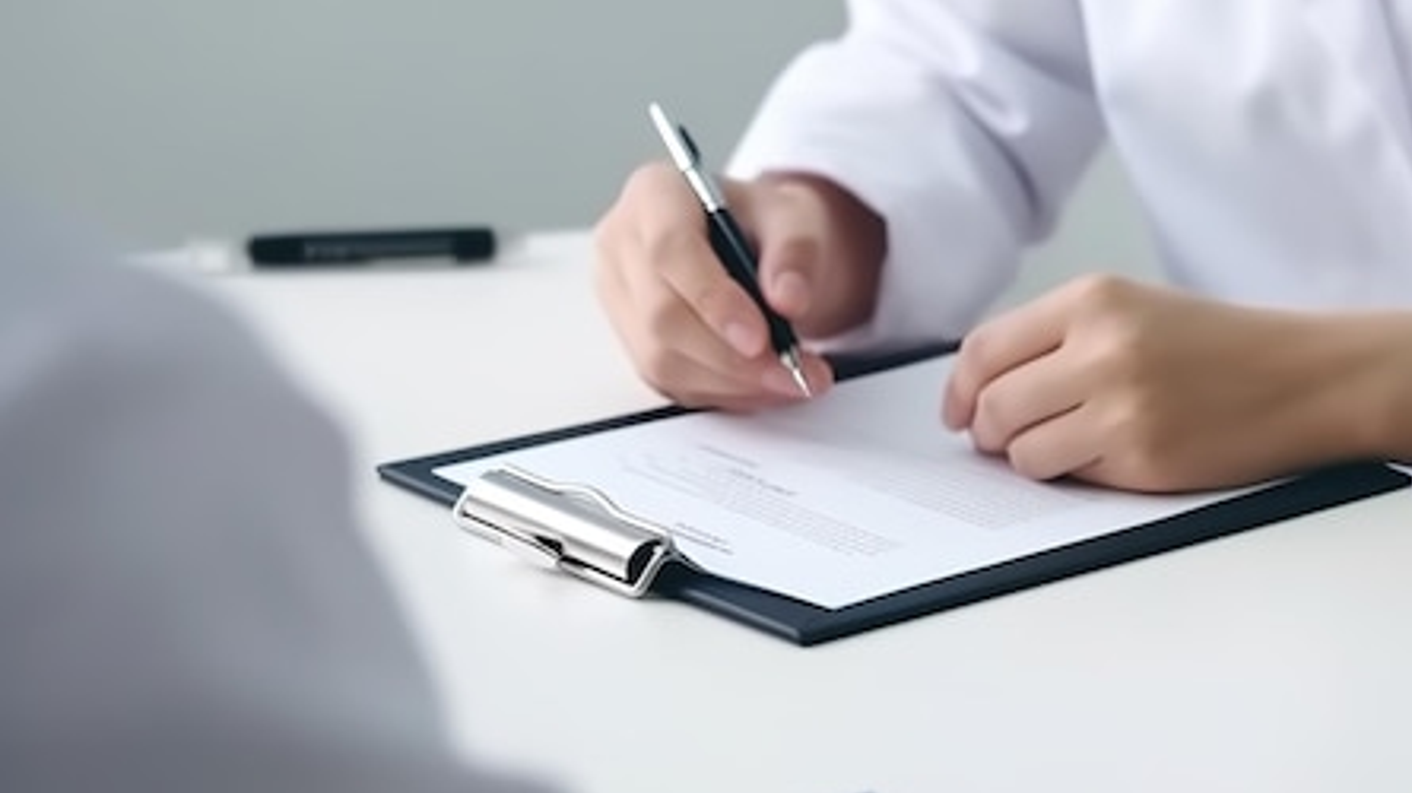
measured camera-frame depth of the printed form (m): 1.42
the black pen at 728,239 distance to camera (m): 1.56
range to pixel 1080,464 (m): 1.43
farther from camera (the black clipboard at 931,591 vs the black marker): black marker
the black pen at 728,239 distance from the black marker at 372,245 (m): 0.29
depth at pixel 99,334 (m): 0.86
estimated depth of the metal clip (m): 1.35
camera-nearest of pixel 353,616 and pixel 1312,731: pixel 353,616
